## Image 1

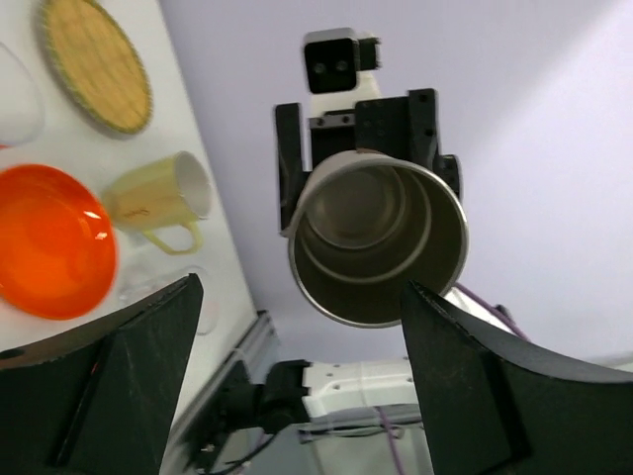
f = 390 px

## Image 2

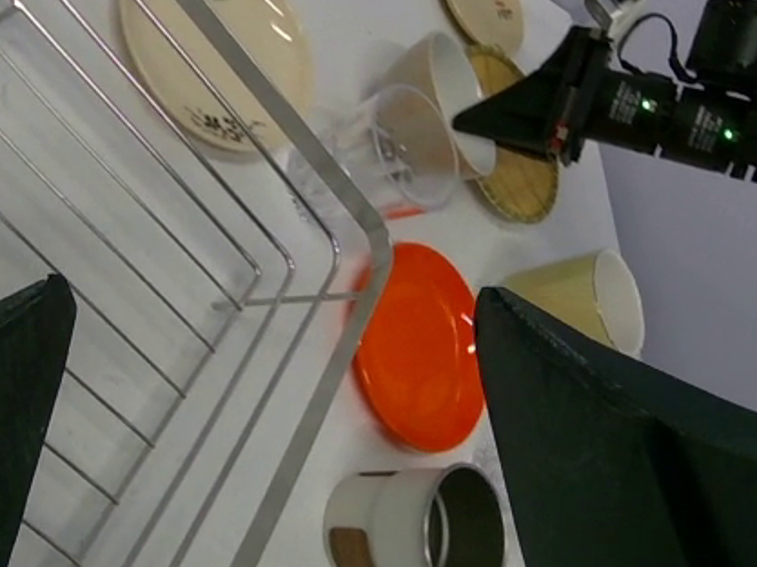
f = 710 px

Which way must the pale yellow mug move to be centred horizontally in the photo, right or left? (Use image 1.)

right

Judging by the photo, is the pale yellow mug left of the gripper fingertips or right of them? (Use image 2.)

right

